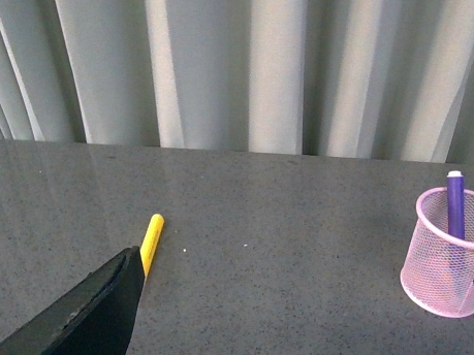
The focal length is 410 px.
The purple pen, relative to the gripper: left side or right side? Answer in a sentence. To center on the purple pen, the arm must translate right.
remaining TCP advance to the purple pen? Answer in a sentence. Depth-wise, along the approach, the purple pen lies in front of the fingers by 26.4 centimetres.
